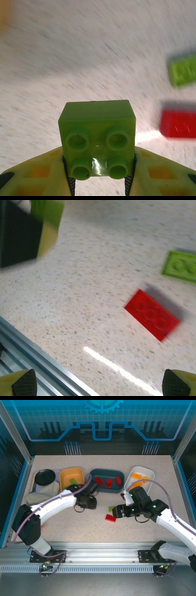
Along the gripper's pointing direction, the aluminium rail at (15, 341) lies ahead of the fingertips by twenty-five centimetres.
